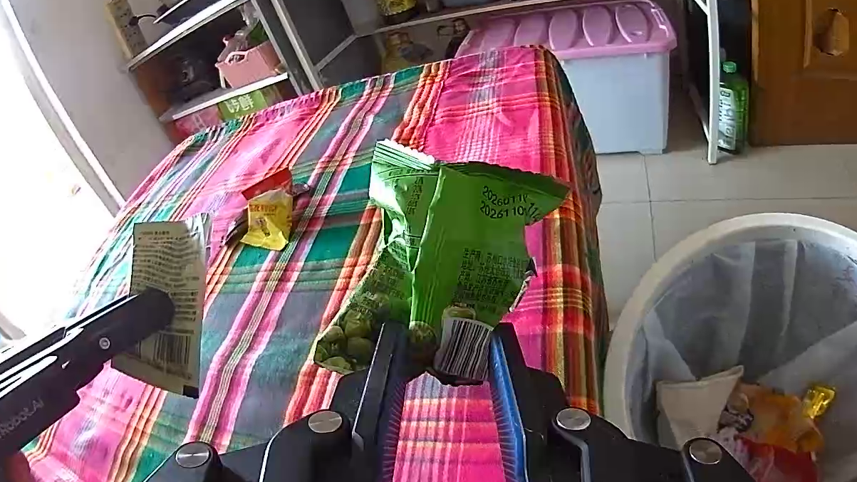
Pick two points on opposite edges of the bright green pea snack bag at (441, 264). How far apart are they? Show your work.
Real size: about 5.8 cm
Edges: (412, 359), (473, 162)
Size in the image = sqrt((473 - 412)^2 + (359 - 162)^2) = 206 px
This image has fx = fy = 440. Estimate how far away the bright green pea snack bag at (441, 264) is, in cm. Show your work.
Depth = focal length * real size / size in the image = 440 * 5.8 / 206 = 12.4 cm
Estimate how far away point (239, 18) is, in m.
1.152
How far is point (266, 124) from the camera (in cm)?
54.9
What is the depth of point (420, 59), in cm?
132.1
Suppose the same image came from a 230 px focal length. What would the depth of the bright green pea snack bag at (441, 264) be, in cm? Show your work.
Depth = focal length * real size / size in the image = 230 * 5.8 / 206 = 6.5 cm
